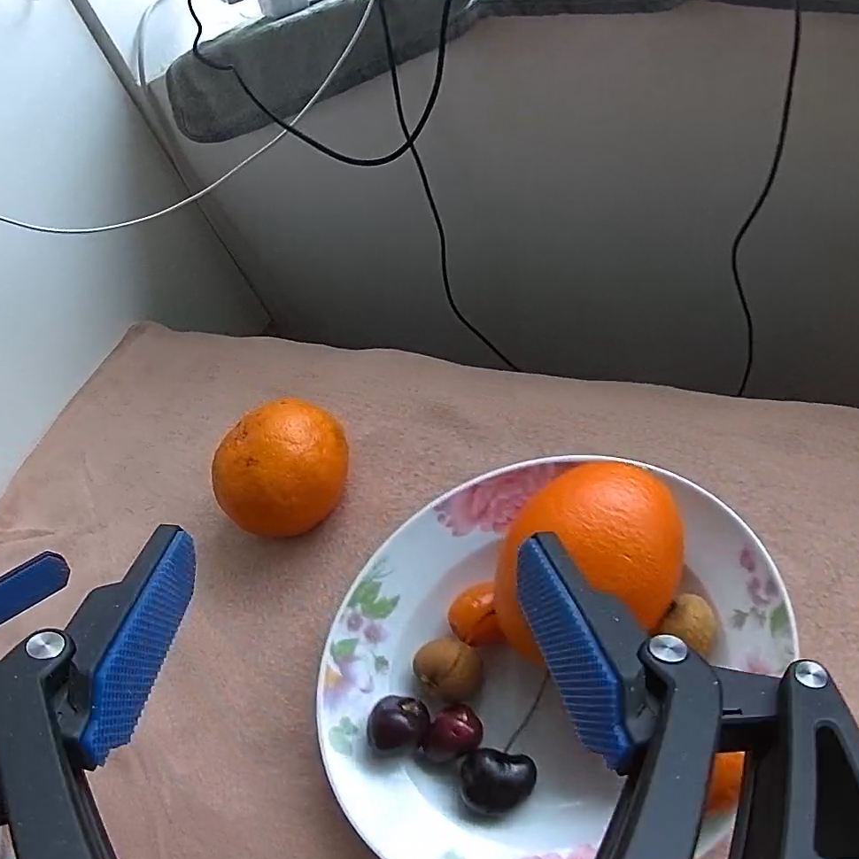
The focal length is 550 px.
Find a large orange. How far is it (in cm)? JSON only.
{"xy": [281, 465], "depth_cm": 24.6}
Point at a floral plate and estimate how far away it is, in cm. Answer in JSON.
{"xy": [428, 549], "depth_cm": 21.8}
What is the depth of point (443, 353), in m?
0.517
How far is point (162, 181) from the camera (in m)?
0.492
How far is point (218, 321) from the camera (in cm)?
58.3
